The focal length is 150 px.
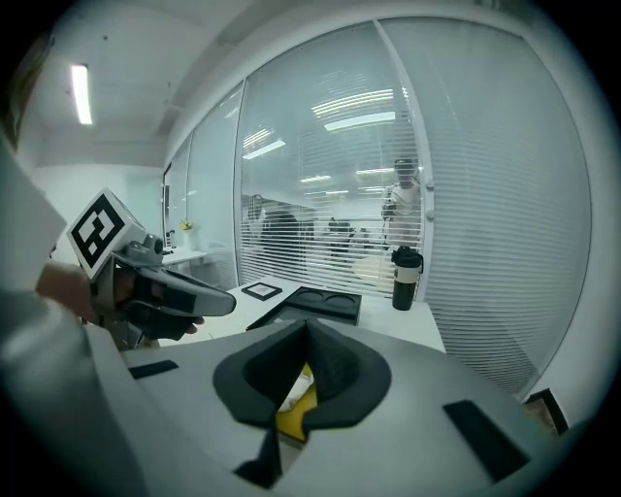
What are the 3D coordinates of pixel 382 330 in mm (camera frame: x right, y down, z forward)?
(199, 234, 347)

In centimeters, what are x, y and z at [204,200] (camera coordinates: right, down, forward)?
(-101.0, -43.1, 118.4)

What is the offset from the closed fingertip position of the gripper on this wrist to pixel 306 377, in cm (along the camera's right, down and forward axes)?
(-0.1, 18.4, 10.6)

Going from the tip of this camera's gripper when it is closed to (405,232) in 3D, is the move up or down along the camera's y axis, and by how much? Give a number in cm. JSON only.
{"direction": "up", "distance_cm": 10.3}

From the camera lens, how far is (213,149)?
1059 millimetres

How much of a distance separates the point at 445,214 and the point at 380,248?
0.907ft

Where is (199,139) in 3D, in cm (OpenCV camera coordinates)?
(-129.5, -124.3, 123.7)

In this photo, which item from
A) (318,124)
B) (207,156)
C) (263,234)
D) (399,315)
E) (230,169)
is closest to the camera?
(399,315)

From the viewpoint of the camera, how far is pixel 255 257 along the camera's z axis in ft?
2.94

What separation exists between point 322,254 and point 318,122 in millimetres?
647

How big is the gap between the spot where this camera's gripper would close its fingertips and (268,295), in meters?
0.50

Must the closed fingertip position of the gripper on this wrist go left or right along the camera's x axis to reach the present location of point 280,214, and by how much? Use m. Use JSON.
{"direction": "left", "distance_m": 0.151}

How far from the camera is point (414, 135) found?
0.41 metres

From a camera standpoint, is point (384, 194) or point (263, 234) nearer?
point (384, 194)

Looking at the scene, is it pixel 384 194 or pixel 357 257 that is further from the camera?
pixel 357 257

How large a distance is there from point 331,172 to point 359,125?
9.63 inches

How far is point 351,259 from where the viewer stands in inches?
23.92

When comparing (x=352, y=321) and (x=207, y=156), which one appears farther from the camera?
(x=207, y=156)

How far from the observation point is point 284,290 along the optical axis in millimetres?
635

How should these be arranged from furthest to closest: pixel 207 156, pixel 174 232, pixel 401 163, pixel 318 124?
pixel 174 232 > pixel 207 156 > pixel 318 124 > pixel 401 163

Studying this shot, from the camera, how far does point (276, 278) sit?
0.80m

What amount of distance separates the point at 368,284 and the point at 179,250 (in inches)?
70.70

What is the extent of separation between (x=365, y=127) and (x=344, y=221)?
42.2 cm

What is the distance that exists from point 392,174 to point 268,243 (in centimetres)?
70.5

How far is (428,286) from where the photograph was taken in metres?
0.46

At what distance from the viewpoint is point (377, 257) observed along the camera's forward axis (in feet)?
1.81

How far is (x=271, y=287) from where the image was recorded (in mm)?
637
